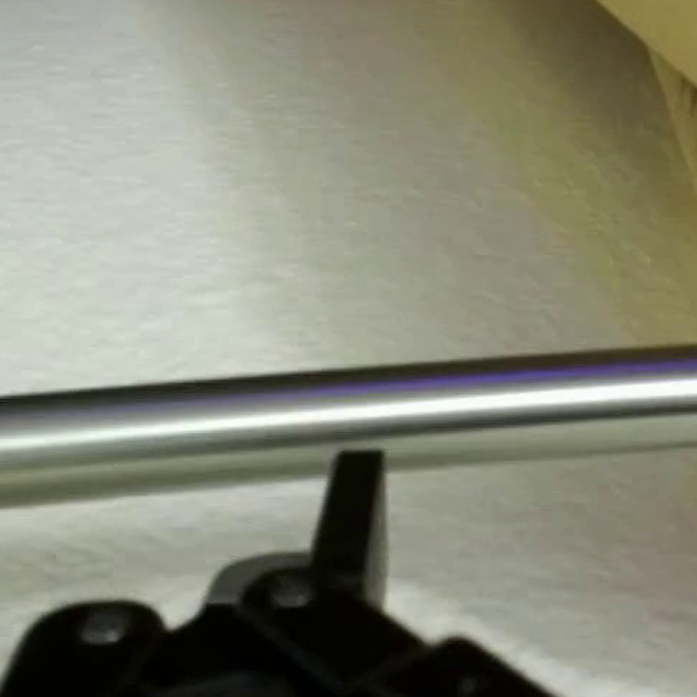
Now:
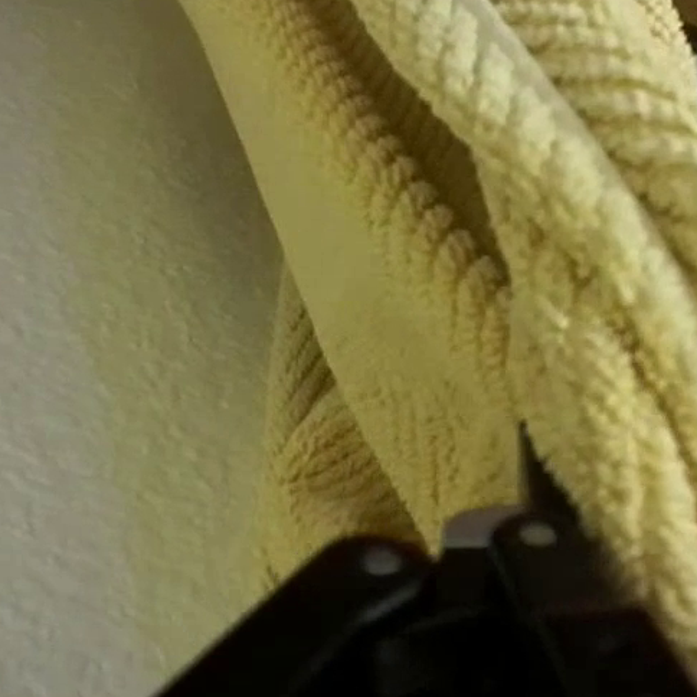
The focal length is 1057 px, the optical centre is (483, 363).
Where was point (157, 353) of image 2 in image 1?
[586, 191]
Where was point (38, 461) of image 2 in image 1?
[539, 286]
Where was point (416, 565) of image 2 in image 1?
on the gripper
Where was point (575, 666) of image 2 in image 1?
on the gripper
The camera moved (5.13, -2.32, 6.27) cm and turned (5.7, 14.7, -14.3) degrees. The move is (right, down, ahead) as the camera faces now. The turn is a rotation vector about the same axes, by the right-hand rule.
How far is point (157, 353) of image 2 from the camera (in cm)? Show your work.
In image 1: (586, 191)
Lens distortion: small
Corrected for the turn = (586, 191) rotated by (-5.7, -14.7, 14.3) degrees = (342, 293)
Parallax in x = 342 - 157 = 185 px
Pixels from centre = 342 - 483 = -141 px
Depth = (focal length * move right - pixels from centre * move ahead) / parallax = (1057 * 5.13 - (-141) * 6.27) / 185 = (5422.41 - (-884.07)) / 185 = 6306.48 / 185 = 34.1 cm
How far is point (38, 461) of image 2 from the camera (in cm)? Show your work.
In image 1: (539, 286)
Lens distortion: small
Corrected for the turn = (539, 286) rotated by (-5.7, -14.7, 14.3) degrees = (272, 373)
Parallax in x = 272 - 38 = 234 px
Pixels from centre = 272 - 483 = -211 px
Depth = (focal length * move right - pixels from centre * move ahead) / parallax = (1057 * 5.13 - (-211) * 6.27) / 234 = (5422.41 - (-1322.97)) / 234 = 6745.38 / 234 = 28.8 cm
